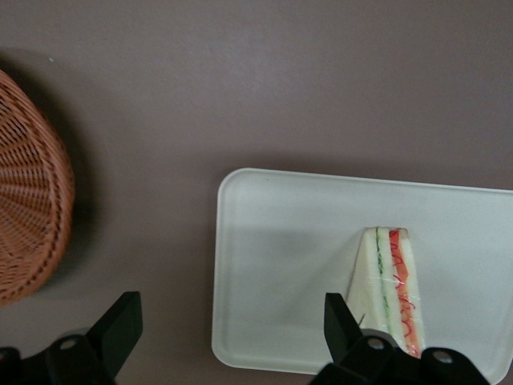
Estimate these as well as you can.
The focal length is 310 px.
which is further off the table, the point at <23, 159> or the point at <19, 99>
The point at <19, 99>
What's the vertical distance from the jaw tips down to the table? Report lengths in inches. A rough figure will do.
8 in
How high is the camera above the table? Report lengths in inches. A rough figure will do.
13 in
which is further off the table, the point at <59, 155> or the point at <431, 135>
The point at <59, 155>
